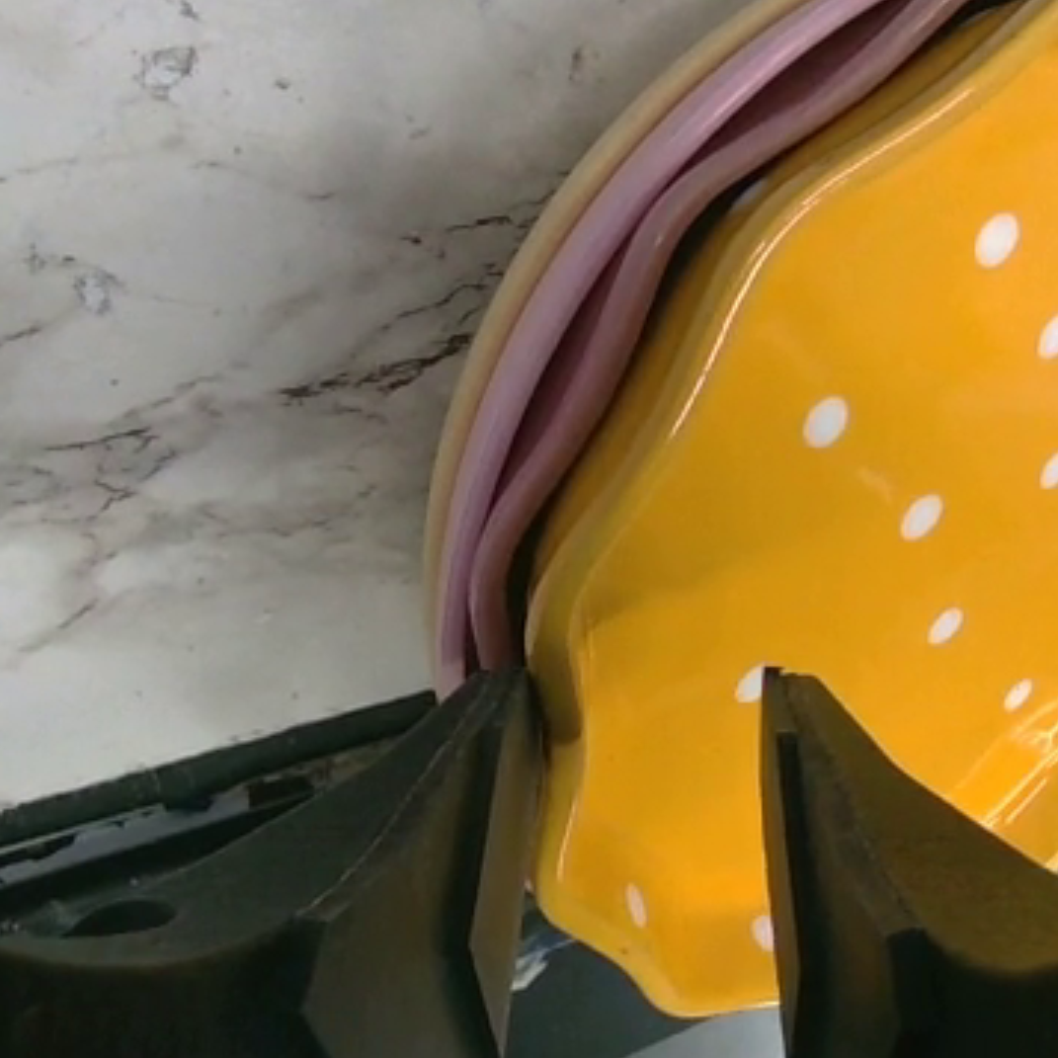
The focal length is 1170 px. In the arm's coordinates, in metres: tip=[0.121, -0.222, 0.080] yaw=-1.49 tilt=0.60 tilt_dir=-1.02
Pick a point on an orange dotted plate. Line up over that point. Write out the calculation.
Orange dotted plate: at (1003, 416)
Where the gripper would land: (595, 634)
Error right in the image ≈ 0.077 m
Error up in the image ≈ 0.011 m
Image right, in the arm's axes = (cos(yaw), sin(yaw)) = (cos(-1.49), sin(-1.49)) = (0.081, -0.997)
Image up, in the arm's axes = (-sin(yaw), cos(yaw)) = (0.997, 0.081)
Move = error right × image right + error up × image up = 0.077 × (0.081, -0.997) + 0.011 × (0.997, 0.081) = (0.017, -0.076) m
Goal = tip + move = (0.121, -0.222) + (0.017, -0.076) = (0.138, -0.298) m
Length of the move = √(0.017² + (-0.076)²) = 0.078 m
Already lined up (within 0.02 m)? 0.078 ≥ 0.02, so no
